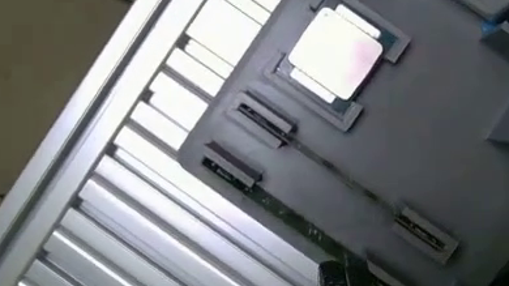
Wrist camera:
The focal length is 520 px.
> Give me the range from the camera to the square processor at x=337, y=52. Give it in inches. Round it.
Roughly 11 in.
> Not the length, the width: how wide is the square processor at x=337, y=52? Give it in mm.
About 43 mm, judging by the image.
